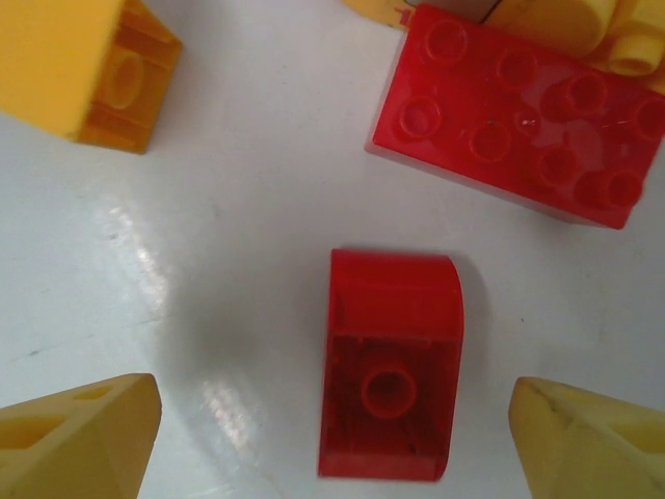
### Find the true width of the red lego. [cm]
roughly 3 centimetres

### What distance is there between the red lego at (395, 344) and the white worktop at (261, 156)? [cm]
roughly 6 centimetres

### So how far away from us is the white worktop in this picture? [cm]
roughly 11 centimetres

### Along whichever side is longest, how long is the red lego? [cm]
roughly 6 centimetres

